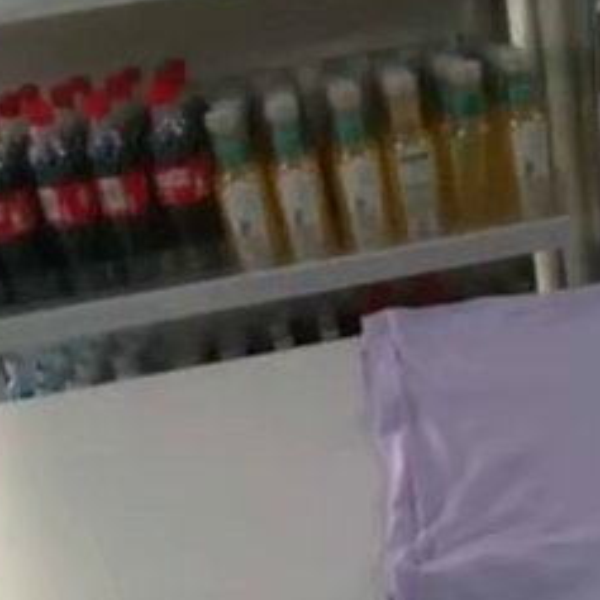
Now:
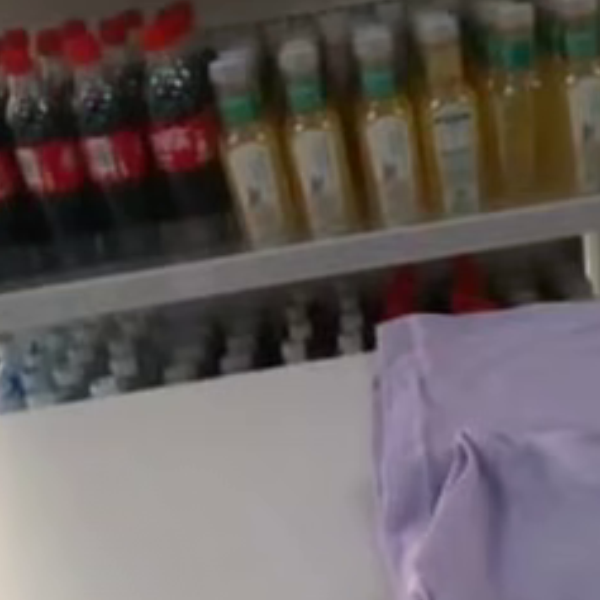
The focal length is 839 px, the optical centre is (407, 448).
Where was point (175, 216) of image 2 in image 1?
[176, 244]
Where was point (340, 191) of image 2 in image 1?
[319, 220]
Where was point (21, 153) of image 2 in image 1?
[42, 192]
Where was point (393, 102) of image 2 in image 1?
[363, 144]
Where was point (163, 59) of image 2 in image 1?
[165, 110]
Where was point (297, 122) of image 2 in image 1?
[281, 163]
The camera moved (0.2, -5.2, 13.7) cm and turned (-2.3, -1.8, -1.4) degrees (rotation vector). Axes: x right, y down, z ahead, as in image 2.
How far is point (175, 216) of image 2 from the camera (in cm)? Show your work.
Match in image 1: (176, 244)
Lens distortion: small
Corrected for the turn = (176, 244) rotated by (2.3, 1.8, 1.4) degrees = (207, 204)
Shift in x = 207 - 175 = 32 px
Pixels from centre = 207 - 407 = -200 px
Depth = (focal length * move right - pixels from centre * move ahead) / shift = (839 * 0.2 - (-200) * 13.7) / 32 = (167.8 - (-2740)) / 32 = 2907.8 / 32 = 90.9 cm
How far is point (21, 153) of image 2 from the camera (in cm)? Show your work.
Match in image 1: (42, 192)
Lens distortion: small
Corrected for the turn = (42, 192) rotated by (2.3, 1.8, 1.4) degrees = (75, 150)
Shift in x = 75 - 21 = 54 px
Pixels from centre = 75 - 407 = -332 px
Depth = (focal length * move right - pixels from centre * move ahead) / shift = (839 * 0.2 - (-332) * 13.7) / 54 = (167.8 - (-4548.4)) / 54 = 4716.2 / 54 = 87.3 cm
